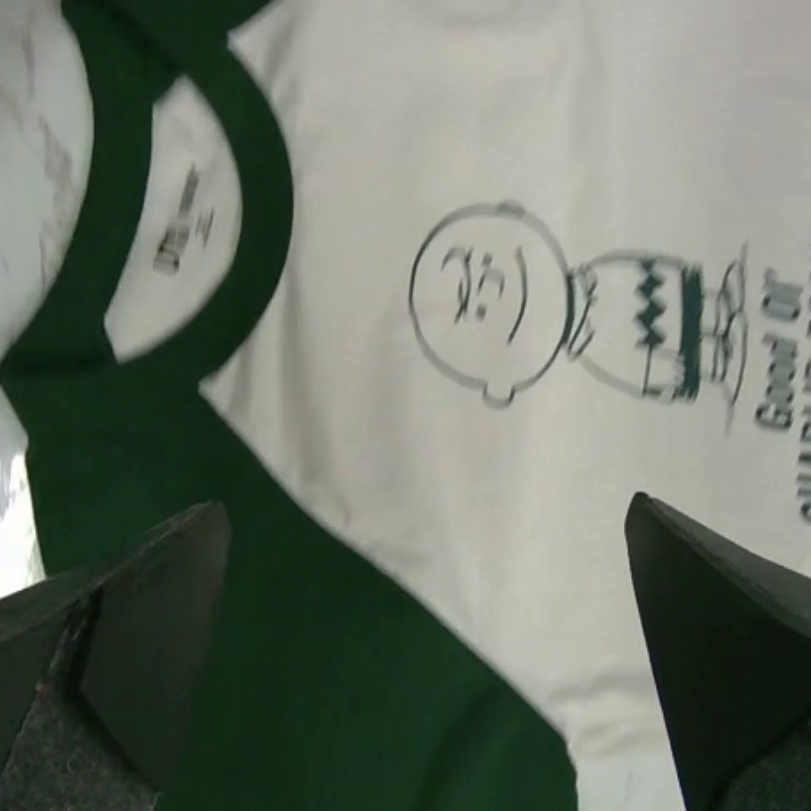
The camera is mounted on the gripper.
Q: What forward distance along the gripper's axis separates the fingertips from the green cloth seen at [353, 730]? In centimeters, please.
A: 1.8 cm
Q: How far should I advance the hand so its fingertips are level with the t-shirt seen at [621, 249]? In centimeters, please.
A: 24.7 cm
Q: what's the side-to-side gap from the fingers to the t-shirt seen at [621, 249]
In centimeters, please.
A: right: 10.9 cm
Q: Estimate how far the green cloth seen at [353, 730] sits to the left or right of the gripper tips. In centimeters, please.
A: left: 3.5 cm
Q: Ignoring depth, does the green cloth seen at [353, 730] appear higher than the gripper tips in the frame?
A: no
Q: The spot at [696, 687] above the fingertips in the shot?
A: no
